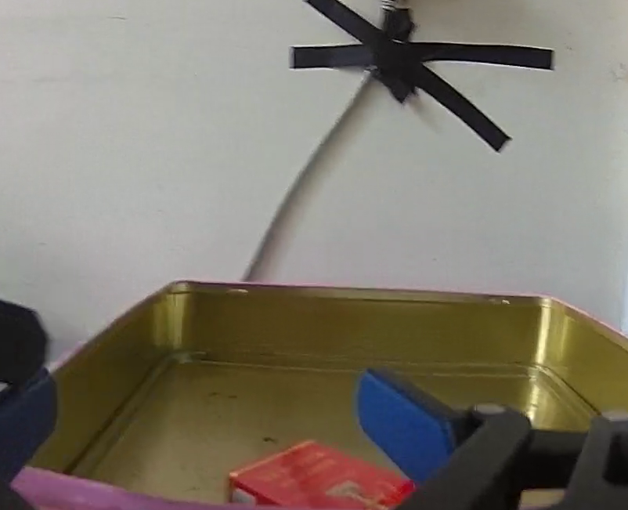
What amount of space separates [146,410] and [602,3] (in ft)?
1.720

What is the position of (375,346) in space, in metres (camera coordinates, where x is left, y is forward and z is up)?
(-0.050, 0.464, -0.073)

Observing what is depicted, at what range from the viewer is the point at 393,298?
1.505 ft

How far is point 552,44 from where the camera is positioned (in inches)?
18.85

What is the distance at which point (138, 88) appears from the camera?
47.5cm

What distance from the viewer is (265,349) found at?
46.6 cm

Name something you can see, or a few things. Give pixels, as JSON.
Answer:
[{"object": "red box", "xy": [318, 479]}]

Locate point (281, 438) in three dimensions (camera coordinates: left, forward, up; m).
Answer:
(0.017, 0.344, -0.111)

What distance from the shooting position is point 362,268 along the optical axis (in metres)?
0.507

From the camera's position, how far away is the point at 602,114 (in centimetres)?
49.0

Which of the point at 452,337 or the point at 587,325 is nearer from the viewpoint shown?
the point at 587,325

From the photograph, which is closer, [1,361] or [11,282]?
[1,361]

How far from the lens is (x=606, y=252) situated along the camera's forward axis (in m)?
0.512

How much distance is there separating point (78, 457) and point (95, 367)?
0.169ft

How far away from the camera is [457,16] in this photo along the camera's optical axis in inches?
18.60

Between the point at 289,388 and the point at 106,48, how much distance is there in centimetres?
32.6

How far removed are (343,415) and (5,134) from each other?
38.6cm

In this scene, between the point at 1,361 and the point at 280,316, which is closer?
the point at 1,361
